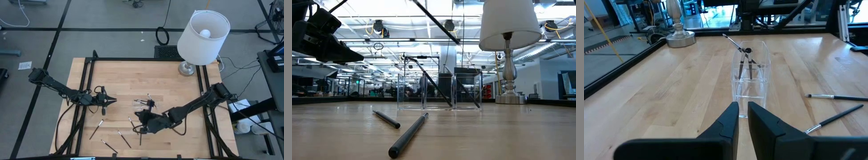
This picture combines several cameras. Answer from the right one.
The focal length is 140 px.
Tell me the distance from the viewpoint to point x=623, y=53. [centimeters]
Around 275.5 centimeters
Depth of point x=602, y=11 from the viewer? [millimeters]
Around 3388 millimeters
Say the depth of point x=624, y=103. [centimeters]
Around 31.2 centimeters
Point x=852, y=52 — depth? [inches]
Around 17.3 inches
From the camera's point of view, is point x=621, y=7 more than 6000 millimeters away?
No
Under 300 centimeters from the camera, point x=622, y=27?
No
